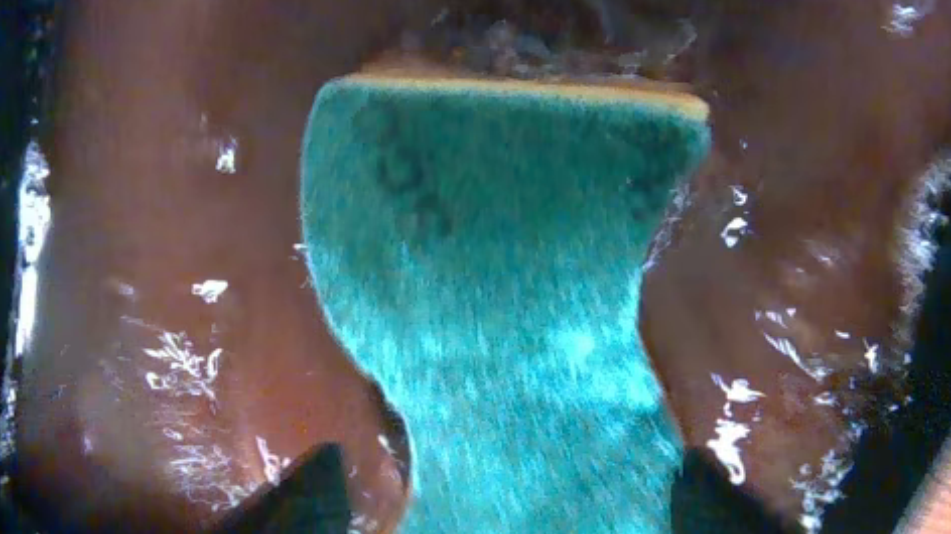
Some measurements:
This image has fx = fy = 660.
In the image from the wrist camera, what shift lines the gripper up on the teal sponge? (Unit: inches) Left by 0.1 inches, up by 1.5 inches.
The teal sponge is how far from the camera? (Unit: inches) 3.7 inches.
